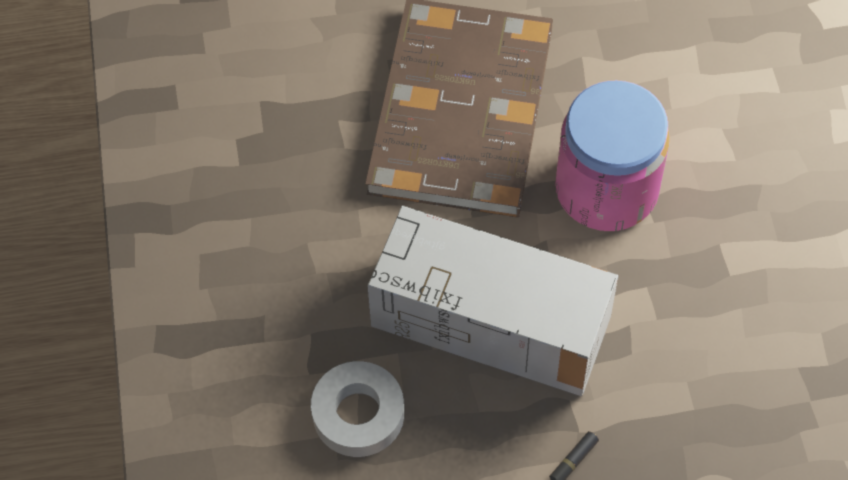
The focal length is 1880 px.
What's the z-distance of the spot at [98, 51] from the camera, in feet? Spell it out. Five feet.
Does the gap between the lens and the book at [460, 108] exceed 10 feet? No.
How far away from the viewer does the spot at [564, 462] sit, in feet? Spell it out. Four feet.
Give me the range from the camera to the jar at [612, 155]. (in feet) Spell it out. Four feet.
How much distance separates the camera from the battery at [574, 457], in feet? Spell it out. Four feet.
